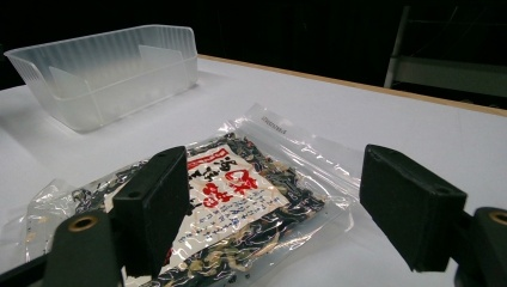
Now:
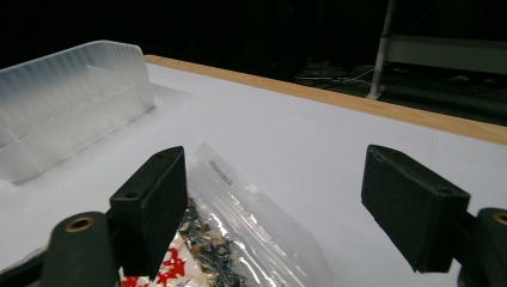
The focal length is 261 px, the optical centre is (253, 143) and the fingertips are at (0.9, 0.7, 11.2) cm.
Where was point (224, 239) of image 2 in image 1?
[289, 165]
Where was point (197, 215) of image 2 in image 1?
[259, 152]
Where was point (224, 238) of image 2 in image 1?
[289, 164]
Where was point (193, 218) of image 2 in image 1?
[256, 152]
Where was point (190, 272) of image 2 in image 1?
[262, 186]
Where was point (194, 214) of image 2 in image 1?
[256, 150]
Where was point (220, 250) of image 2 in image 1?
[287, 171]
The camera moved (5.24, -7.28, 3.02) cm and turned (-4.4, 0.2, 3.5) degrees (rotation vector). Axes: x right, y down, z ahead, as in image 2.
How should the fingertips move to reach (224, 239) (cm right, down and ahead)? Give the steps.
Same point in image 1: (289, 165)
Lens distortion: small
Without the rotation = (289, 165) rotated by (4.4, -0.2, -3.5) degrees = (289, 143)
Parallax in y = 143 − 239 = -96 px
Pixels from centre = 143 − 143 = 0 px
Depth = (focal length × move down − pixels from centre × move ahead) ÷ parallax = (261 × (-7.28) − 0 × 3.02) ÷ (-96) = (-1900.08 − 0) ÷ (-96) = -1900.08 ÷ (-96) = 19.8 cm
Right of the camera = (x − centre x) × depth ÷ focal length = (224 − 253) × 19.8 ÷ 261 = -2.2 cm
Down from the camera = (y − centre y) × depth ÷ focal length = (239 − 143) × 19.8 ÷ 261 = 7.3 cm
From the fingertips = (right, down, depth) − fingertips = (-2.2, 7.3, 19.8) − (0.9, 0.7, 11.2) = (-3.1, 6.6, 8.6) cm
Between the fingers? no
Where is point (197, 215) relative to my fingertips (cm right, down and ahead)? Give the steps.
Same point in image 1: (259, 152)
Lens distortion: small
Without the rotation = (259, 152) rotated by (4.4, -0.2, -3.5) degrees = (258, 132)
Parallax in y = 132 − 215 = -83 px
Pixels from centre = 132 − 143 = -11 px
Depth = (focal length × move down − pixels from centre × move ahead) ÷ parallax = (261 × (-7.28) − (-11) × 3.02) ÷ (-83) = (-1900.08 − (-33.22)) ÷ (-83) = -1866.86 ÷ (-83) = 22.5 cm
Right of the camera = (x − centre x) × depth ÷ focal length = (197 − 253) × 22.5 ÷ 261 = -4.8 cm
Down from the camera = (y − centre y) × depth ÷ focal length = (215 − 143) × 22.5 ÷ 261 = 6.2 cm
From the fingertips = (right, down, depth) − fingertips = (-4.8, 6.2, 22.5) − (0.9, 0.7, 11.2) = (-5.7, 5.5, 11.3) cm
Between the fingers? no
